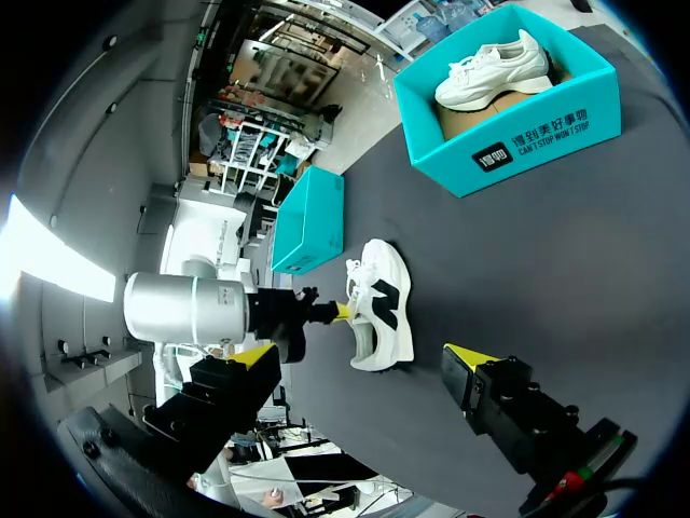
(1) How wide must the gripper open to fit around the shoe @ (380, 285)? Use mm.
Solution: 114
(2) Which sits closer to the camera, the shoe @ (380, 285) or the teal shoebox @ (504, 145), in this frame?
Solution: teal shoebox
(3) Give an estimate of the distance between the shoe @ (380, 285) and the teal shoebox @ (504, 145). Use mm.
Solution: 338
